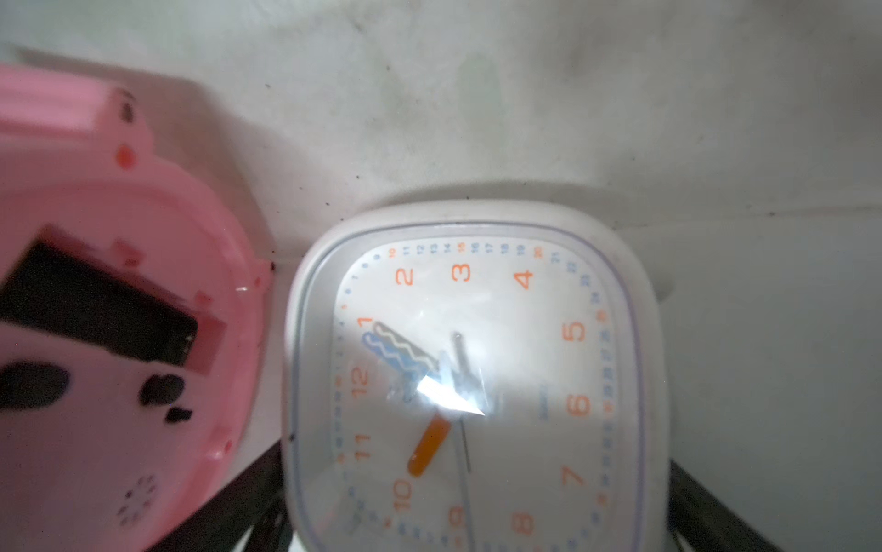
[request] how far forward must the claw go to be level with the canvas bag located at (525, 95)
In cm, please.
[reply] roughly 1.4 centimetres
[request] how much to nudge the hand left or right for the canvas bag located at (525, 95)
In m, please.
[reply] right by 0.015 metres
